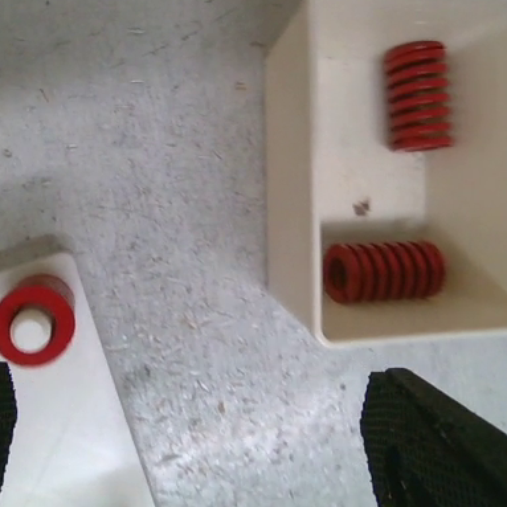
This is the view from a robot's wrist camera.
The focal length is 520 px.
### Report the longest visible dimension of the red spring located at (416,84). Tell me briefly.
Somewhere around 54 mm.

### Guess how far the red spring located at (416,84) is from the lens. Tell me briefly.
The red spring located at (416,84) sits about 260 mm away.

